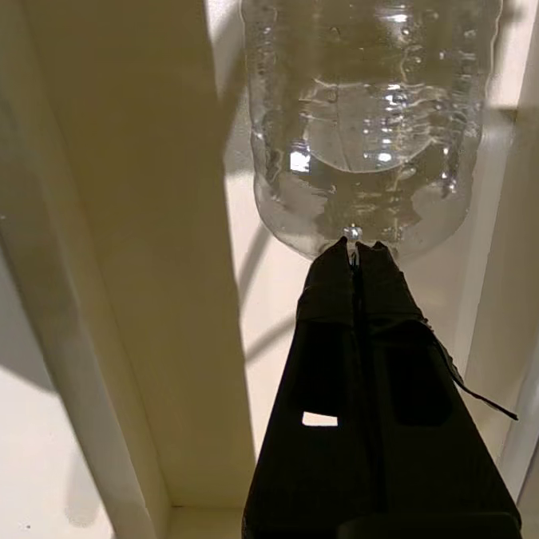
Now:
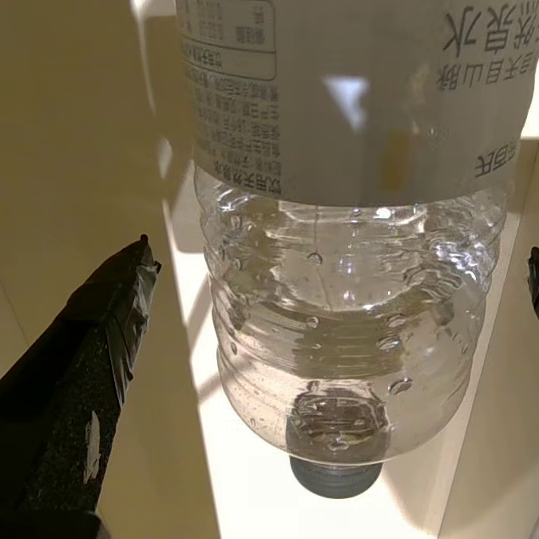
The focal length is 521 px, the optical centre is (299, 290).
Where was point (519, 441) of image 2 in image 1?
[520, 287]
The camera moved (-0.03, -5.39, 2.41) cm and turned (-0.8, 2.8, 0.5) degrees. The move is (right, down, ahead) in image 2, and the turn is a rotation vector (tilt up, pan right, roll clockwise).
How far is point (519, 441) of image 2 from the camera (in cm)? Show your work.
Same point in image 1: (520, 287)
Lens distortion: small
With the camera's turn undone = (520, 287) rotated by (0.8, -2.8, -0.5) degrees = (491, 278)
Parallax in y = 278 - 441 = -163 px
Pixels from centre = 278 - 290 = -12 px
Depth = (focal length * move down - pixels from centre * move ahead) / parallax = (521 * (-5.39) - (-12) * 2.41) / (-163) = (-2808.19 - (-28.92)) / (-163) = -2779.27 / (-163) = 17.1 cm
